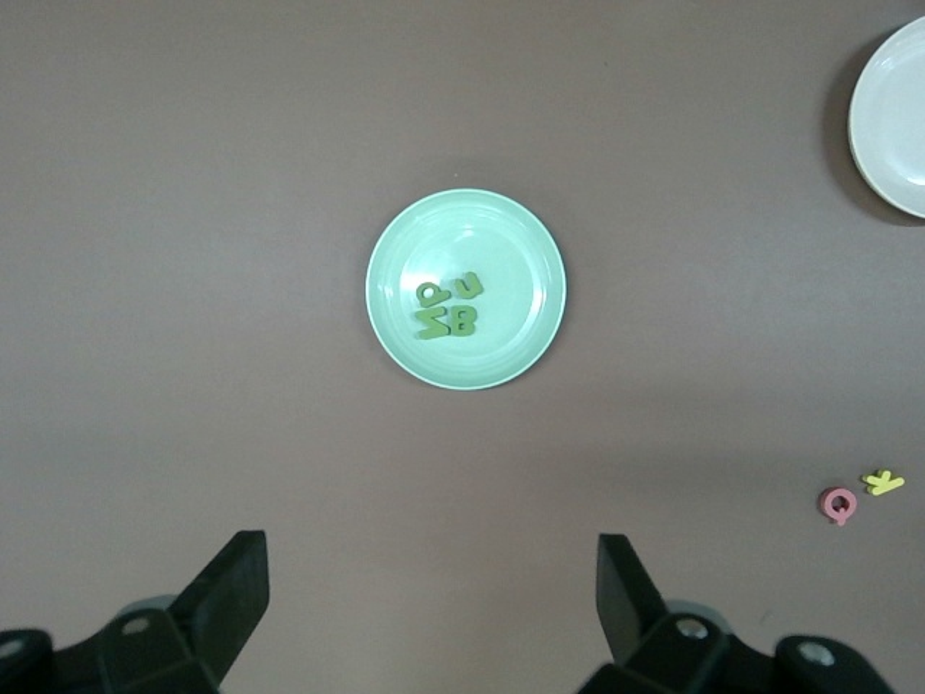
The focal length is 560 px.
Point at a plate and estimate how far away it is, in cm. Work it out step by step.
Location: (467, 273)
Edge pixels: (366, 289), (565, 289)
Apparent size = 565 - 366 = 199 px
Actual size ≈ 20.0 cm
Depth = focal length * actual size / apparent size = 560 * 20.0 / 199 = 56.3 cm
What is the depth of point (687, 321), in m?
0.577
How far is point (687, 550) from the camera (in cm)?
59.2
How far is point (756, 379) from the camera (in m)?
0.578
